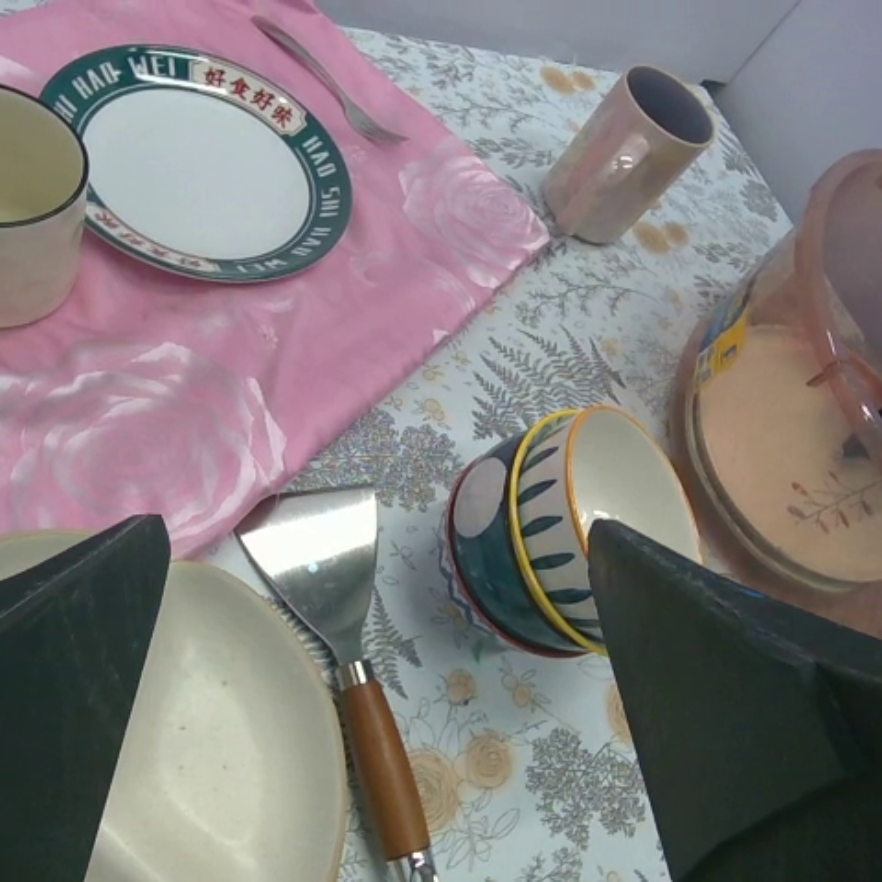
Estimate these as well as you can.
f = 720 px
Q: How far must I push the gripper forward so the fingertips line up with the spatula?
A: around 5.0 inches
Q: How far would my fingertips travel in a straight line to get to the cream divided plate located at x=232, y=781?
A: around 8.1 inches
Q: From the jaws, how far left or right is the spatula?
A: 1.5 inches left
